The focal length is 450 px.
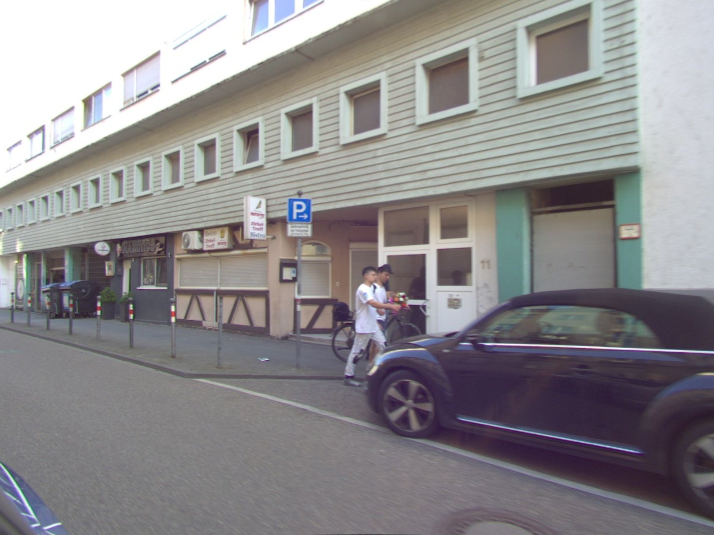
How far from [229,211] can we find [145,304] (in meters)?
5.69

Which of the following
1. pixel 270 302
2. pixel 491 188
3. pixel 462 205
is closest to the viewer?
pixel 491 188

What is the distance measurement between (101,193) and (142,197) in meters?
3.08

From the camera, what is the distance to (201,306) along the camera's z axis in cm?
1323

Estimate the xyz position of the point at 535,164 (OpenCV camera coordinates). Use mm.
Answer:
(2744, -1545, 6760)

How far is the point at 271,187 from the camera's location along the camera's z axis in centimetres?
1083

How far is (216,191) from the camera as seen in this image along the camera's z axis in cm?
1232

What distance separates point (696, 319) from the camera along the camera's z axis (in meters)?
3.05

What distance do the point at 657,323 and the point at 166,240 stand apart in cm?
1409

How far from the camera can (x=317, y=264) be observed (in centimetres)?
1139

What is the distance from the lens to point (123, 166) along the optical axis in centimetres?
1607

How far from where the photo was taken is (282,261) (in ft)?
35.9

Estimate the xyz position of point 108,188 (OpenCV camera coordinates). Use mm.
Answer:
(-9182, -2840, 16739)

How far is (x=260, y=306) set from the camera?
1152 centimetres

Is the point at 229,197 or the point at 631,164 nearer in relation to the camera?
the point at 631,164

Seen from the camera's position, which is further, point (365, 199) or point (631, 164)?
point (365, 199)

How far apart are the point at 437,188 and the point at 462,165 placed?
23.4 inches

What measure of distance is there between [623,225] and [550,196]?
2051mm

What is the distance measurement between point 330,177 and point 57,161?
17.9m

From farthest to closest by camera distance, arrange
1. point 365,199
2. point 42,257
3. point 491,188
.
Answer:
point 42,257
point 365,199
point 491,188

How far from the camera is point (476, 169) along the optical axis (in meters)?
7.38

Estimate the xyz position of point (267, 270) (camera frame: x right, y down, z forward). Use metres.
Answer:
(-2.25, 0.09, 11.38)
